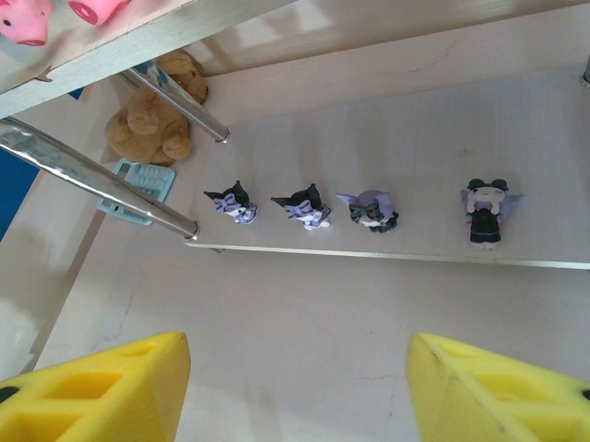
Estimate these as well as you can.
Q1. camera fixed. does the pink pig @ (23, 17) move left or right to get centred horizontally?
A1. right

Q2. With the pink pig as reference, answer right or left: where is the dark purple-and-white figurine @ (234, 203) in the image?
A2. right

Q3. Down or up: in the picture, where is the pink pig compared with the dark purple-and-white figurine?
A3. up

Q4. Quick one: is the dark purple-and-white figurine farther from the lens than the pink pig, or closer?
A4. farther

